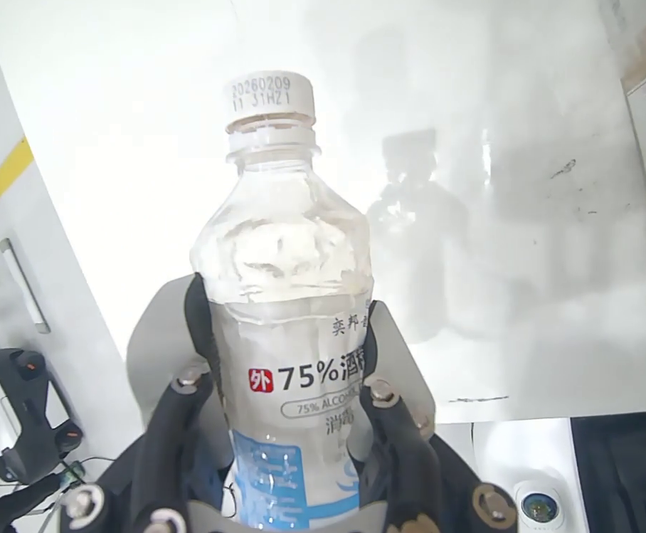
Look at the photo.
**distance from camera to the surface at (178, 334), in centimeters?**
Around 9.4 cm.

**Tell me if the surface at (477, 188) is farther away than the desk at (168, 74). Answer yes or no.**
No

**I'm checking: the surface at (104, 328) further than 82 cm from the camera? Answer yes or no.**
Yes

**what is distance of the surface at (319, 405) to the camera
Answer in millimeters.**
About 105 mm from the camera.

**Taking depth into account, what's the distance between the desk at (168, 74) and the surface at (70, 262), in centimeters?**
Roughly 139.9 cm.

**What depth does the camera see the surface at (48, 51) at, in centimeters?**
Around 26.8 cm.

